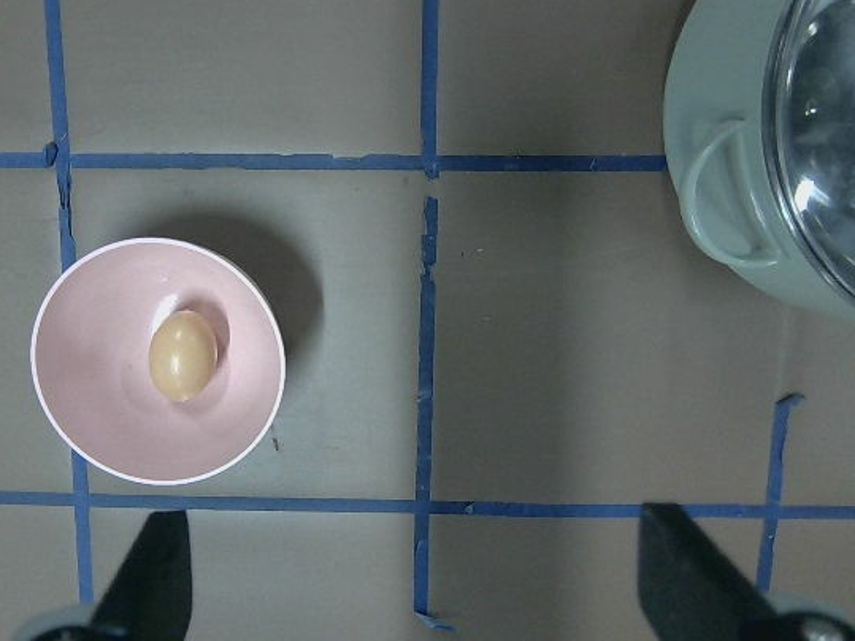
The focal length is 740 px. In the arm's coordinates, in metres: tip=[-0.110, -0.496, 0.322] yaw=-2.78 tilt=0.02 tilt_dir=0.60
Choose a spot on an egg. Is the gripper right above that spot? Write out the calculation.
Egg: at (183, 354)
Going straight down, the gripper lands at: (385, 290)
Gap right in the image ≈ -0.127 m
Gap up in the image ≈ -0.033 m
Image right, in the arm's axes = (cos(yaw), sin(yaw)) = (cos(-2.78), sin(-2.78)) = (-0.935, -0.354)
Image up, in the arm's axes = (-sin(yaw), cos(yaw)) = (0.354, -0.935)
Move = gap right × image right + gap up × image up = -0.127 × (-0.935, -0.354) + (-0.033) × (0.354, -0.935) = (0.107, 0.076) m
New position = tip + move = (-0.110, -0.496) + (0.107, 0.076) = (-0.003, -0.420) m
Distance to move = √(0.107² + 0.076²) = 0.131 m
Lined up (within 0.02 m)? 0.131 ≥ 0.02, so no
